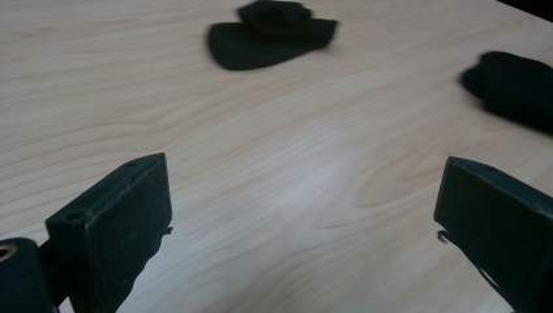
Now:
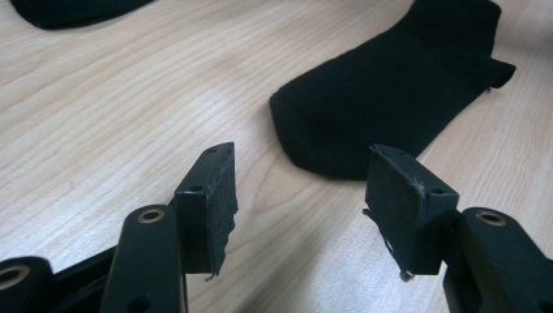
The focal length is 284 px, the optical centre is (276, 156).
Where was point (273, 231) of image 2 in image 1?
[368, 222]
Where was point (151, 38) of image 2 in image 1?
[290, 82]
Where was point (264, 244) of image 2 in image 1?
[360, 229]
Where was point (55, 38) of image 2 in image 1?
[231, 75]
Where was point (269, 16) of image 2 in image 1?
[375, 78]
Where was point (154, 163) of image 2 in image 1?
[287, 160]
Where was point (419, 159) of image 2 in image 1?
hidden
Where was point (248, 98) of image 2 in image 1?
[356, 131]
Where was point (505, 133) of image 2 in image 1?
out of view
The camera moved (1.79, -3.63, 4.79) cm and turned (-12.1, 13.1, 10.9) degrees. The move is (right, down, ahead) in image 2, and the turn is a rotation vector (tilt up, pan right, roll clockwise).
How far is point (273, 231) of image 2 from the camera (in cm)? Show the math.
Match in image 1: (368, 222)
Lens distortion: small
With the camera's turn undone = (368, 222) rotated by (12.1, -13.1, -10.9) degrees = (304, 148)
Parallax in y = 148 − 231 = -83 px
Pixels from centre = 148 − 156 = -8 px
Depth = (focal length × move down − pixels from centre × move ahead) ÷ parallax = (284 × (-3.63) − (-8) × 4.79) ÷ (-83) = (-1030.92 − (-38.32)) ÷ (-83) = -992.6 ÷ (-83) = 12.0 cm
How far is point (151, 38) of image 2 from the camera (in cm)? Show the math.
Match in image 1: (290, 82)
Lens distortion: small
With the camera's turn undone = (290, 82) rotated by (12.1, -13.1, -10.9) degrees = (201, 16)
Parallax in x = 201 − 151 = 50 px
Pixels from centre = 201 − 276 = -75 px
Depth = (focal length × move right − pixels from centre × move ahead) ÷ parallax = (284 × 1.79 − (-75) × 4.79) ÷ 50 = (508.36 − (-359.25)) ÷ 50 = 867.61 ÷ 50 = 17.4 cm
